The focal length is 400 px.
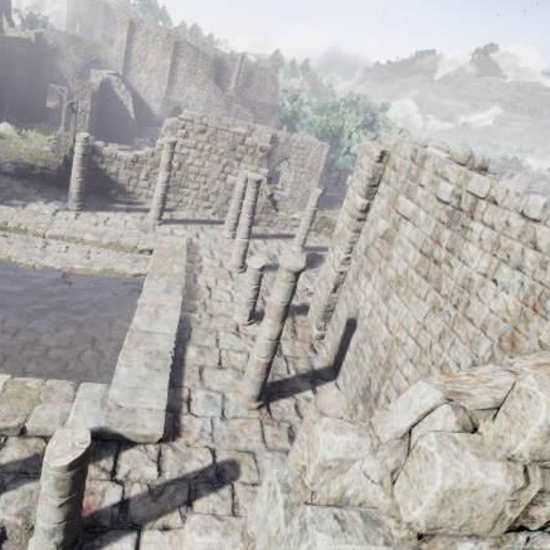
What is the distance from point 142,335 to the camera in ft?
36.0

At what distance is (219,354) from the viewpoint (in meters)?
11.7

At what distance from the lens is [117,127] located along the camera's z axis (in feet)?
126

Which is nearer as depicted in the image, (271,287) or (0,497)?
(0,497)

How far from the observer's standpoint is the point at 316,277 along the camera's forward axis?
699 inches

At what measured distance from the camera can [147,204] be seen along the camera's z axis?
20324 mm

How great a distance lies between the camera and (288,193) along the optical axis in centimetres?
3418

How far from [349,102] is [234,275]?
143 feet

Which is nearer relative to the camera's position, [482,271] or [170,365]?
[482,271]

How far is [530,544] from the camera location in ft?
6.76

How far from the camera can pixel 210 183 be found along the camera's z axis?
2062cm

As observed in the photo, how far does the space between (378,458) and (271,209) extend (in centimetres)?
2022

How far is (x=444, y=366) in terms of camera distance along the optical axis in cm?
794

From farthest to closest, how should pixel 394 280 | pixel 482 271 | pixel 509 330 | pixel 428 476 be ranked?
pixel 394 280, pixel 482 271, pixel 509 330, pixel 428 476

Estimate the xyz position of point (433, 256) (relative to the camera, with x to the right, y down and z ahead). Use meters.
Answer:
(3.44, -0.44, 8.70)

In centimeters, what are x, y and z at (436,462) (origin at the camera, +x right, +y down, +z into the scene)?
(67, 77, 175)

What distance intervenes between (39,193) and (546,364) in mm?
20483

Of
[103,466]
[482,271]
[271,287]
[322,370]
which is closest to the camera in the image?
[482,271]

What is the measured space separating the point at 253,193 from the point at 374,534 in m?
13.7

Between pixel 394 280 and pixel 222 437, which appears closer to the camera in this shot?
pixel 222 437

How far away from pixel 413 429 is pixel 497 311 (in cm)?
561

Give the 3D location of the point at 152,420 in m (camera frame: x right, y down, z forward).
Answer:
(-2.54, 2.98, 8.71)

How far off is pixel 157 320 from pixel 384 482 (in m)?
10.3
